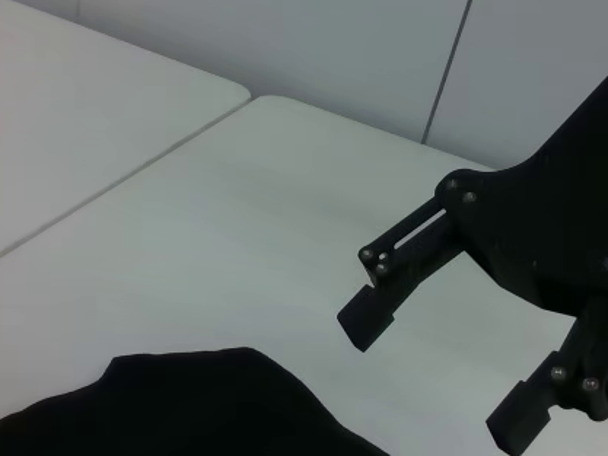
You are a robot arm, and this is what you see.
As for point <73, 204> and point <216, 95>, the farther away is point <216, 95>.
Of the two, point <347, 369> and point <147, 64>, the farther is point <147, 64>.
When point <468, 70> and point <476, 313> are compared by distance to the camera, the closer is point <476, 313>.
Point <70, 404> appears at a camera distance of 41.0 cm.
A string stretched from point <147, 64> to point <73, 204> would measure 29.1 cm.
